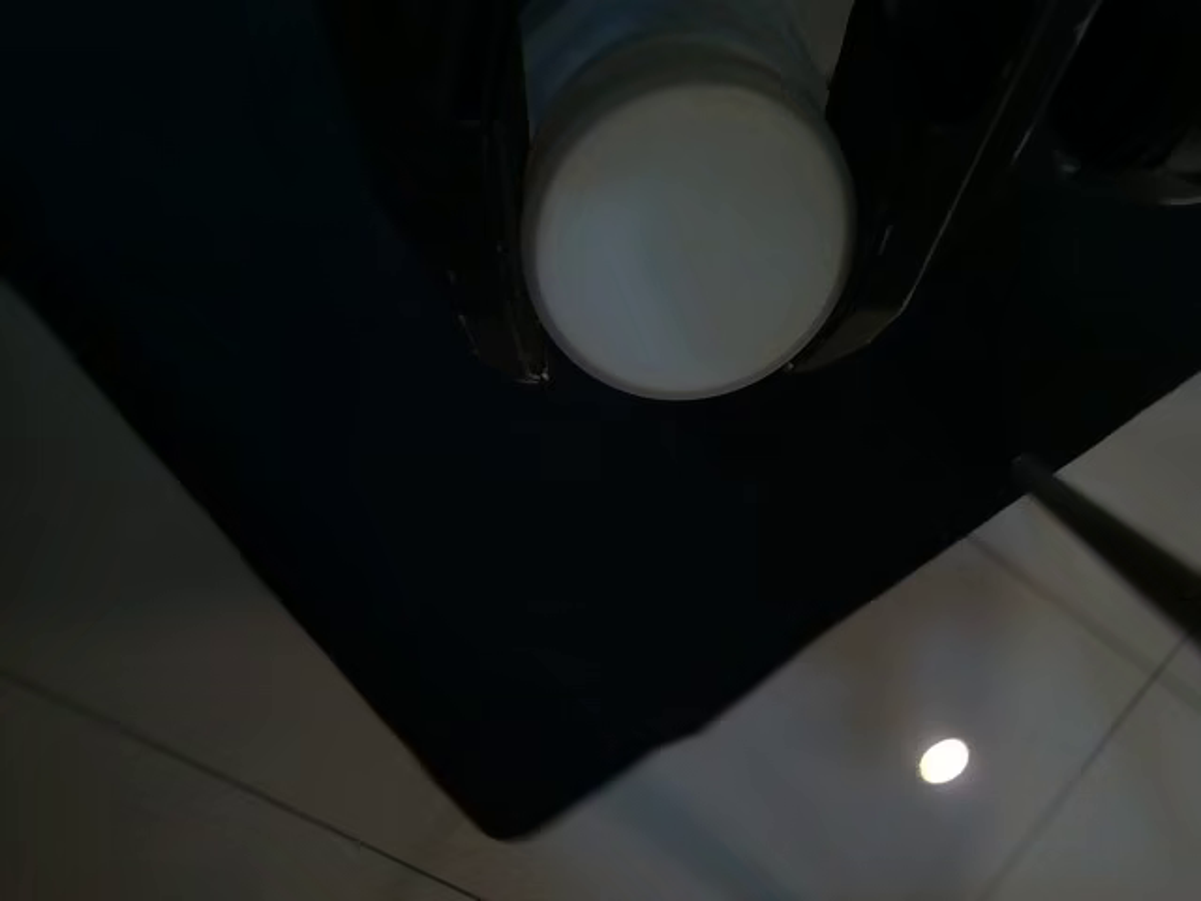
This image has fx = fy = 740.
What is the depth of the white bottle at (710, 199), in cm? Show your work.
Actual span ≈ 3.3 cm
Edge pixels: (524, 199), (854, 199)
Apparent span = 854 - 524 = 330 px
Distance = focal length · actual span / apparent span = 740 · 3.3 / 330 = 7.4 cm
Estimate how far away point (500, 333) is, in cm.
8.9
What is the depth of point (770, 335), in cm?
8.0
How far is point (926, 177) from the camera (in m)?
0.073
